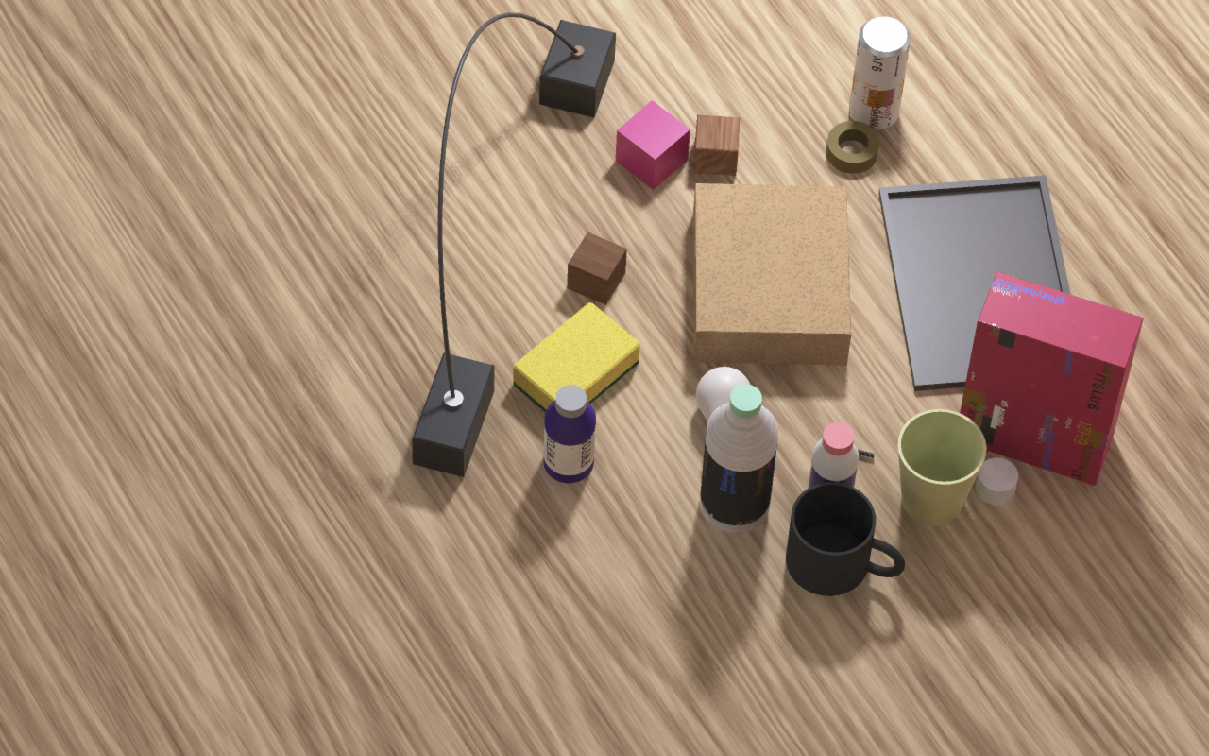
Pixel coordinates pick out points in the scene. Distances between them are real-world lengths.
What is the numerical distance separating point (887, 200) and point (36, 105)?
89.5 centimetres

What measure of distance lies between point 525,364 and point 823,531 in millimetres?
341

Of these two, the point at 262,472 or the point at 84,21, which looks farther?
the point at 84,21

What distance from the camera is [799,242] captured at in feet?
13.05

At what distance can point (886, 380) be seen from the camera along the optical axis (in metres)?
3.96

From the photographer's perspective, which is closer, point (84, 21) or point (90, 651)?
point (90, 651)

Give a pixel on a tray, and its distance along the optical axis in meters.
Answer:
(962, 262), 4.035 meters

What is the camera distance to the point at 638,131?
4.05 meters

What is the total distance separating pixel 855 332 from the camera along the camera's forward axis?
157.00 inches

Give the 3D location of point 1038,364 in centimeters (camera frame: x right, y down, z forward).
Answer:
(41.6, -1.3, 376.2)

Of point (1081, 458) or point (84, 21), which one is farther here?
point (84, 21)

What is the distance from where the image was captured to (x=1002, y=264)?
4.04m

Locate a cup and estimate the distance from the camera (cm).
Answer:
(938, 464), 388.1 cm

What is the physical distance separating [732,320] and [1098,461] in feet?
1.27

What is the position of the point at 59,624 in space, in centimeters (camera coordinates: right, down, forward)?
(-52.5, 23.7, 377.9)

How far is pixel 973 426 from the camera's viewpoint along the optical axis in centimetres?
381.3

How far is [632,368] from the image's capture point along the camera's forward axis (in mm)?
3954

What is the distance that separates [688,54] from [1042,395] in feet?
2.03

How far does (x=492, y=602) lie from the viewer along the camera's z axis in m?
3.81
